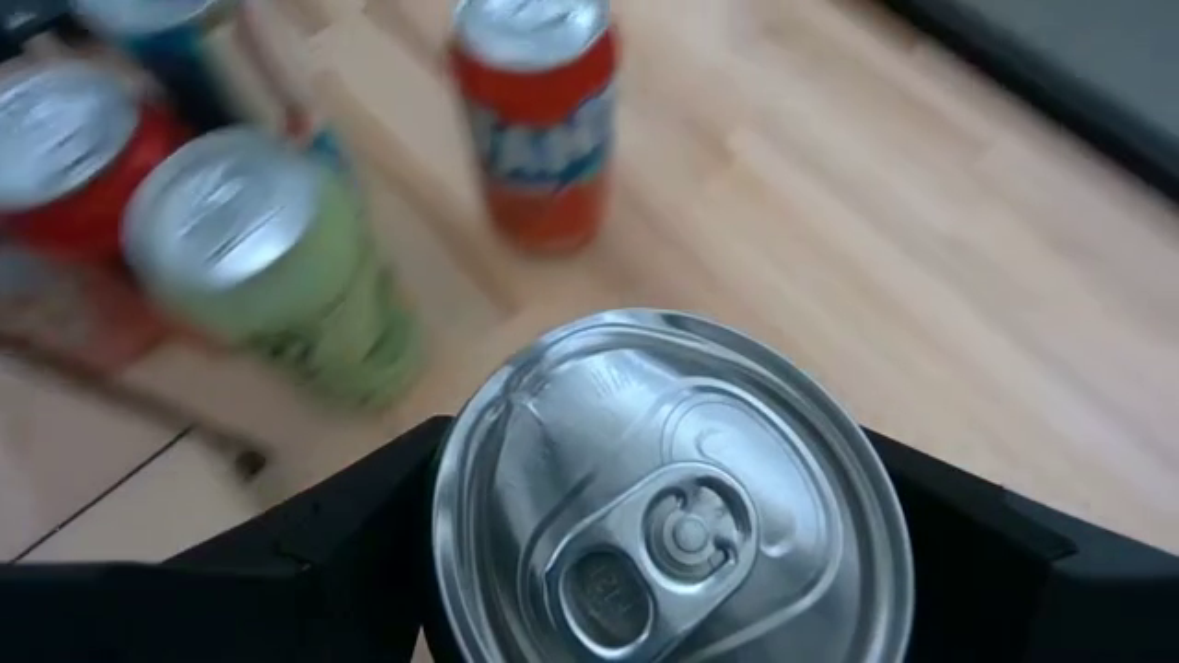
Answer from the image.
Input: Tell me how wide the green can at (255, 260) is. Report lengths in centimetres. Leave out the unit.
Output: 6.2
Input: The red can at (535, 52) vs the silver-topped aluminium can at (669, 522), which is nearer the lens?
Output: silver-topped aluminium can
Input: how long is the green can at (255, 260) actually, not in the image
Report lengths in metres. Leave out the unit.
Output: 0.108
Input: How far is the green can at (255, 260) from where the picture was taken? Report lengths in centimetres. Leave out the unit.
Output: 17.0
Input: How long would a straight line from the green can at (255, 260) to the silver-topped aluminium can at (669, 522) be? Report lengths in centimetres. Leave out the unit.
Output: 15.4
